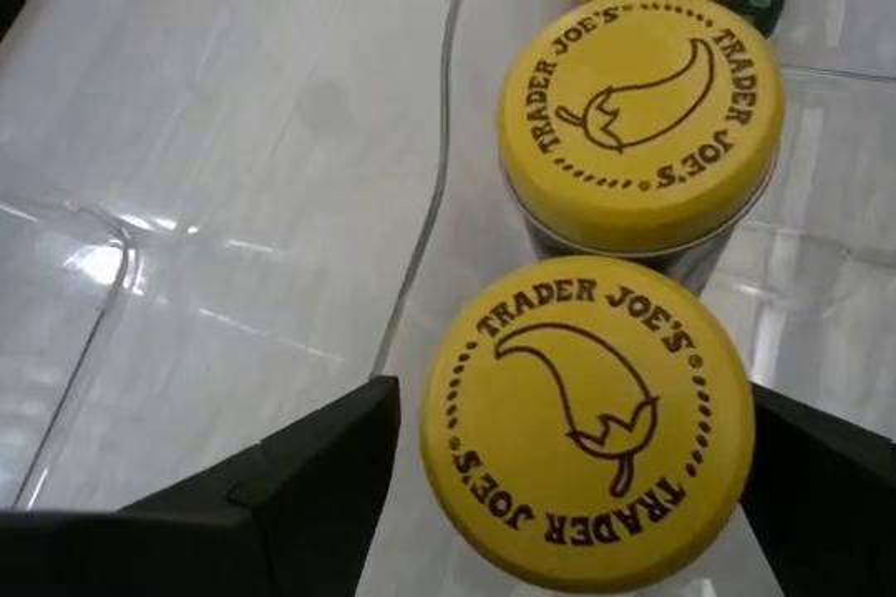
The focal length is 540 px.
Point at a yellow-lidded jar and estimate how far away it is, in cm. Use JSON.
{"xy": [588, 420], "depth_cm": 7.5}
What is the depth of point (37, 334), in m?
0.23
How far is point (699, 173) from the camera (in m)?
0.09
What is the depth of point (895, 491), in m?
0.06
